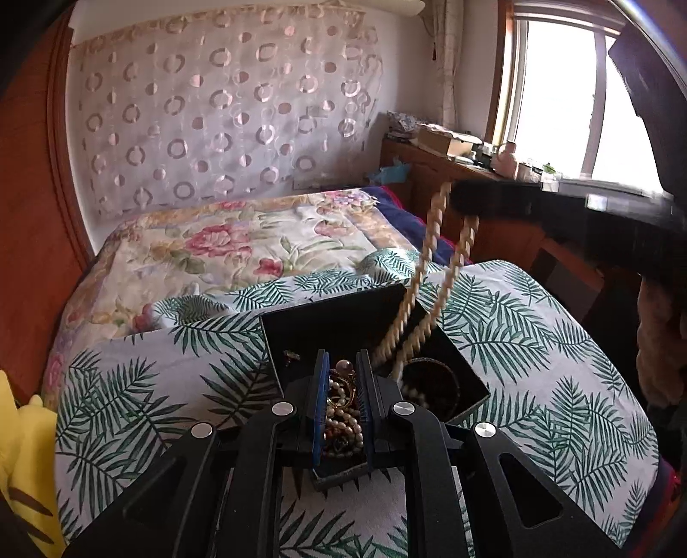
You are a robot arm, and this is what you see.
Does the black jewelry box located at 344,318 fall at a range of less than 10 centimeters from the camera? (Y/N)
N
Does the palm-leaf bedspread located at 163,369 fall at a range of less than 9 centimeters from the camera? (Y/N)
N
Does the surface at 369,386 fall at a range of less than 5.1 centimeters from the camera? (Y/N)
N
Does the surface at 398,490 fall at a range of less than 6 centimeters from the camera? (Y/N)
N
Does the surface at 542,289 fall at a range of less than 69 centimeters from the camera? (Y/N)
Y
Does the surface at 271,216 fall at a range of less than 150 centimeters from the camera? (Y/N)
Y
